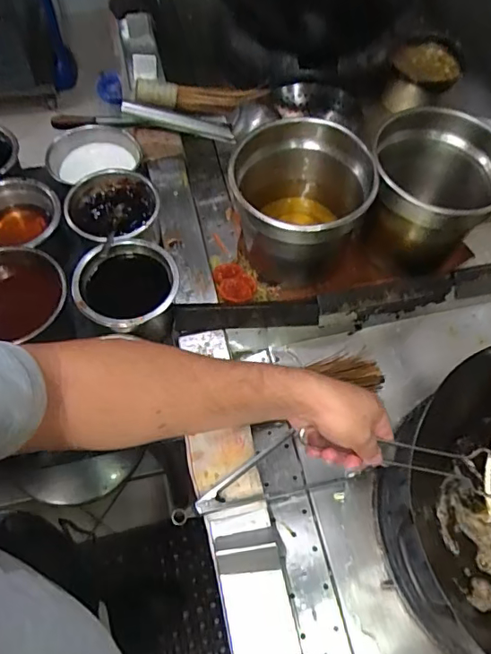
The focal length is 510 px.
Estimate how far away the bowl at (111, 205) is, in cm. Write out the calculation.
Edges: (63, 206), (159, 206)
Real size parallel to the image plane ≈ 17.0 cm
Apparent size = 159 - 63 = 96 px
Depth = focal length × real size / apparent size = 510 × 17.0 / 96 = 90.3 cm
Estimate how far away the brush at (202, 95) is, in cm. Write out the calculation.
Edges: (134, 86), (265, 96)
Real size parallel to the image plane ≈ 28.6 cm
Apparent size = √((265 - 134)² + (96 - 86)²) = 131 px
Depth = focal length × real size / apparent size = 510 × 28.6 / 131 = 111.3 cm
